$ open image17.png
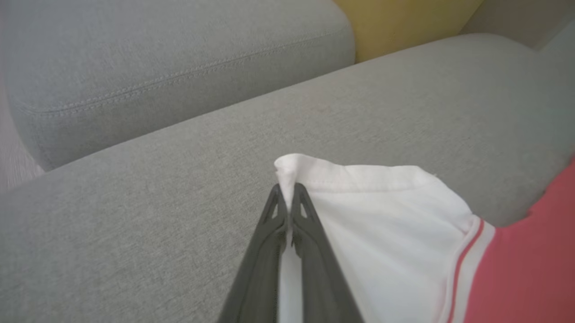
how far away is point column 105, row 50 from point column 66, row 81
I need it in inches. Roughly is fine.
2
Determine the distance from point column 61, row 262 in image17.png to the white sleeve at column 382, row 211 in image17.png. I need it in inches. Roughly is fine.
8
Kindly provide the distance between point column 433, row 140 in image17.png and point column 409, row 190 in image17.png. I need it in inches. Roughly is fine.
3
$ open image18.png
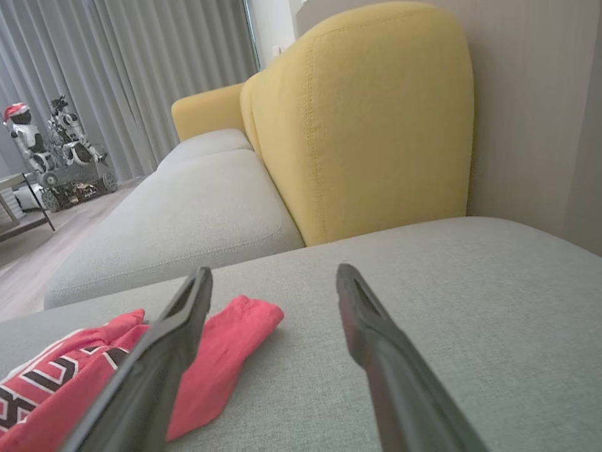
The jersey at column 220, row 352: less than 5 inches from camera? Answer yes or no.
No.
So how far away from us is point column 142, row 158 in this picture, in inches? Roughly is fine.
138
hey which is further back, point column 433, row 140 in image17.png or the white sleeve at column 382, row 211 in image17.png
point column 433, row 140 in image17.png
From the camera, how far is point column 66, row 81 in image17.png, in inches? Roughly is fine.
9
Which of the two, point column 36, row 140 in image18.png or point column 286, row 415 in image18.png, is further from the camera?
point column 36, row 140 in image18.png
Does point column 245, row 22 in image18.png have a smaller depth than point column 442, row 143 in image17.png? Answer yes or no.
No.
